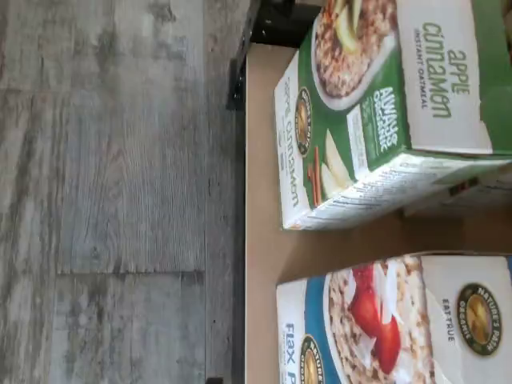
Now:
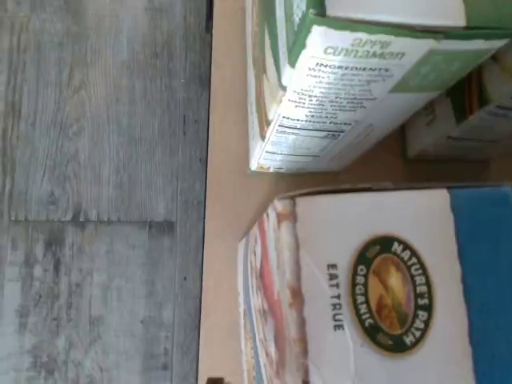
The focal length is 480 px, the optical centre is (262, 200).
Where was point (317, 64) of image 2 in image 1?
[390, 170]
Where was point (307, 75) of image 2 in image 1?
[379, 175]
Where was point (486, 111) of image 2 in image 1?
[476, 189]
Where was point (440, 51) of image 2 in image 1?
[473, 166]
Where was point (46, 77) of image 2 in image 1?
[87, 145]
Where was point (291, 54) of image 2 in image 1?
[373, 163]
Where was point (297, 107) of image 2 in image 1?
[357, 191]
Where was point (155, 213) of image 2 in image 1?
[186, 264]
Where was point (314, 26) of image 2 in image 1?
[402, 154]
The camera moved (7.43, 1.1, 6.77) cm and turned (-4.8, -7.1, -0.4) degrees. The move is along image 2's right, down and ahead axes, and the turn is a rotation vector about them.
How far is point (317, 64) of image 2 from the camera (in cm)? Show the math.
Same point in image 1: (390, 170)
Lens distortion: small
Without the rotation = (390, 170) rotated by (4.8, 7.1, 0.4) degrees = (458, 128)
Disparity in x = 458 - 317 = 141 px
Pixels from centre = 458 - 262 = 196 px
Depth = (focal length * move right - pixels from centre * move ahead) / disparity = (480 * 7.43 - 196 * 6.77) / 141 = (3566.4 - 1326.92) / 141 = 2239.48 / 141 = 15.9 cm
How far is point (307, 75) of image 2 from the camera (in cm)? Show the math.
Same point in image 1: (379, 175)
Lens distortion: small
Without the rotation = (379, 175) rotated by (4.8, 7.1, 0.4) degrees = (446, 134)
Disparity in x = 446 - 307 = 139 px
Pixels from centre = 446 - 262 = 184 px
Depth = (focal length * move right - pixels from centre * move ahead) / disparity = (480 * 7.43 - 184 * 6.77) / 139 = (3566.4 - 1245.68) / 139 = 2320.72 / 139 = 16.7 cm
